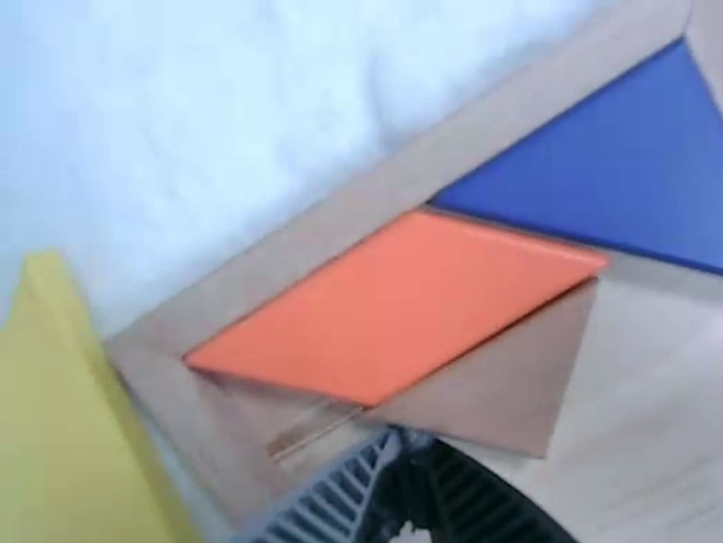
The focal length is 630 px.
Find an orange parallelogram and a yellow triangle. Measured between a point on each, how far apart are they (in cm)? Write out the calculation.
Orange parallelogram: at (403, 297), depth ≈ 10.5 cm
Yellow triangle: at (63, 459), depth ≈ 11.4 cm
Difference in the image plane ≈ 6.8 cm
Depth difference = 11.4 - 10.5 = 0.9 cm
Distance = √(difference in the image plane² + depth difference²) = √(6.8² + 0.9²) = 6.9 cm
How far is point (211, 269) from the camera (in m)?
0.108
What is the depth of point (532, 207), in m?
0.100
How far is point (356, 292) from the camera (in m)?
0.105
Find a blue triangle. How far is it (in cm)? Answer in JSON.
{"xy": [637, 166], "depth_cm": 9.9}
